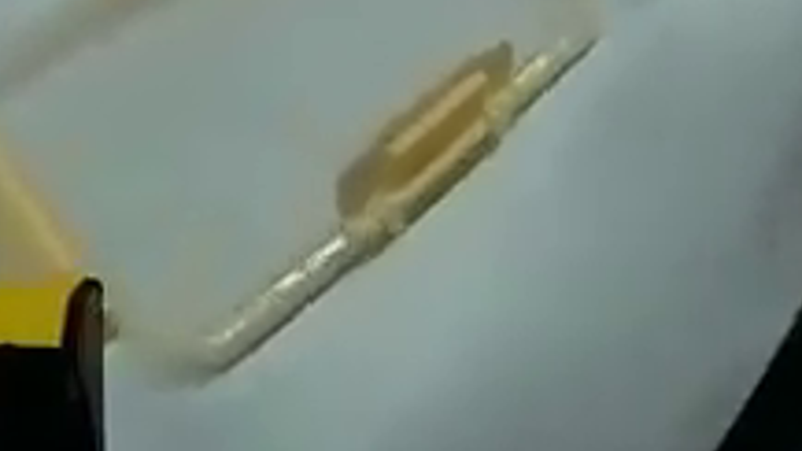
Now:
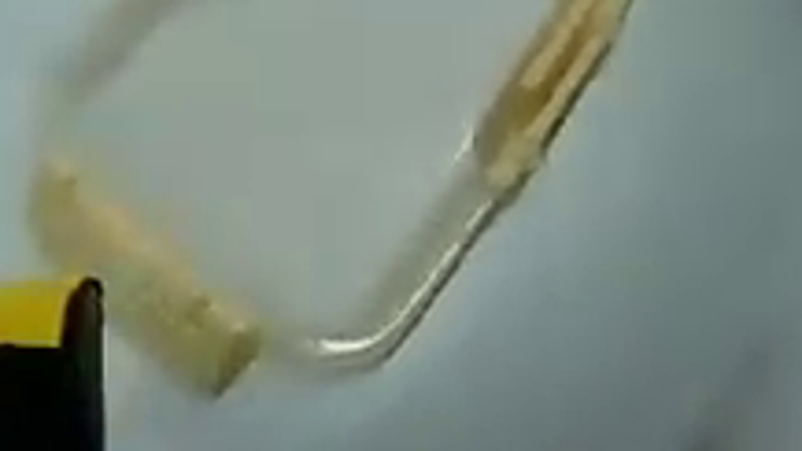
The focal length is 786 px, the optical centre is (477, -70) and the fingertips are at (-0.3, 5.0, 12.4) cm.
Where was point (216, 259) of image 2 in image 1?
[100, 250]
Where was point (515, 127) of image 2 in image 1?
[380, 190]
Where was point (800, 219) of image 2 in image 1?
[652, 334]
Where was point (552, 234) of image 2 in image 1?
[405, 296]
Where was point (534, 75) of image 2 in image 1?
[401, 145]
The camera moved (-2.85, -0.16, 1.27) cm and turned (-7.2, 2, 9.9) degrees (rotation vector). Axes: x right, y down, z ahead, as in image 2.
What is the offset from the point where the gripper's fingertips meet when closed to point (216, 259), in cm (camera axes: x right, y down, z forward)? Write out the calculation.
Same point in image 1: (100, 250)
Lens distortion: too large to triangulate
Depth by eye ≈ 15.9 cm
Right of the camera ≈ -5.9 cm
Down from the camera ≈ 7.4 cm
Offset = (right, down, depth) - fingertips = (-5.9, 7.4, 15.9) - (-0.3, 5.0, 12.4) = (-5.6, 2.4, 3.5) cm
Between the fingers? no
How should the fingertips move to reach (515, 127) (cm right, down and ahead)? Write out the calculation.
Same point in image 1: (380, 190)
Lens distortion: small
Without the rotation = (380, 190) rotated by (7.2, -2, -9.9) degrees = (392, 100)
Disparity in x = 392 - 515 = -123 px
Pixels from centre = 392 - 477 = -85 px
Depth = (focal length · move right - pixels from centre · move ahead) / disparity = (786 · (-2.85) - (-85) · 1.27) / (-123) = (-2240.1 - (-107.95)) / (-123) = -2132.15 / (-123) = 17.3 cm
Right of the camera = (x - centre x) · depth / focal length = (515 - 477) · 17.3 / 786 = 0.8 cm
Down from the camera = (y - centre y) · depth / focal length = (127 - (-70)) · 17.3 / 786 = 4.3 cm
Offset = (right, down, depth) - fingertips = (0.8, 4.3, 17.3) - (-0.3, 5.0, 12.4) = (1.1, -0.7, 4.9) cm
Between the fingers? no
